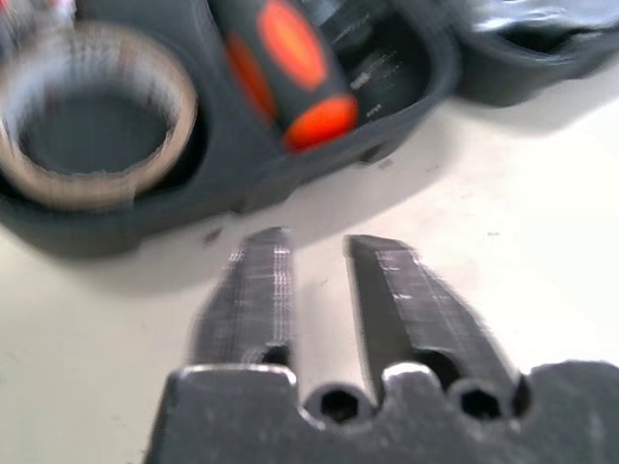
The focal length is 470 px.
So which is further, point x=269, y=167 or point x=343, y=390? point x=269, y=167
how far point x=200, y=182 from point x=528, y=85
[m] 0.133 m or so.
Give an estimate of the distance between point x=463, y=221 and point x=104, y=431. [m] I'd say 0.137 m.
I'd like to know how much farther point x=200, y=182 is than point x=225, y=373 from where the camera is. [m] 0.078 m farther.
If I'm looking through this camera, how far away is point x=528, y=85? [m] I'd say 0.184 m.
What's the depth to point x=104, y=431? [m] Maybe 0.129 m.
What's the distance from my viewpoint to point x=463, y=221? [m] 0.173 m or so.
